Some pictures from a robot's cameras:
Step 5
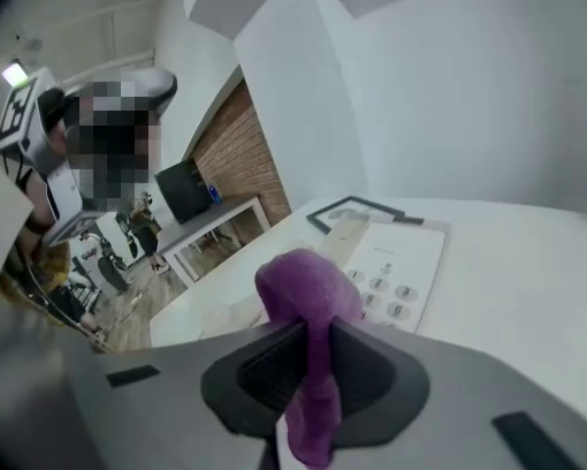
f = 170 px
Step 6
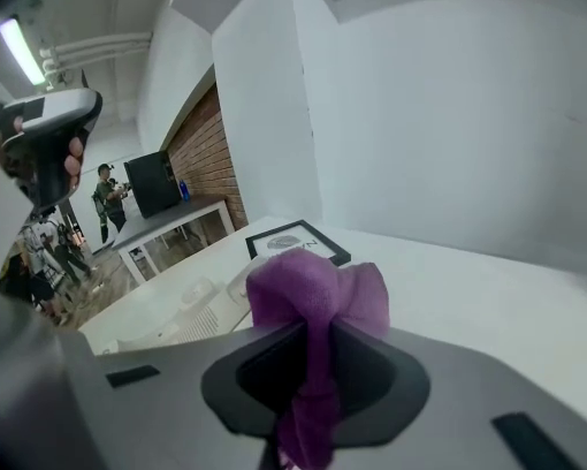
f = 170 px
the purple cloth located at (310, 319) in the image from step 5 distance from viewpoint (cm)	9.9
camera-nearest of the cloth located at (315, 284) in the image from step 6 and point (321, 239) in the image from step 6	cloth located at (315, 284) in the image from step 6
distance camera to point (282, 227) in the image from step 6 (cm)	42.8
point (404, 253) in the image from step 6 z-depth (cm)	25.8
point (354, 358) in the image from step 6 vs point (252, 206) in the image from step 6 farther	point (252, 206) in the image from step 6
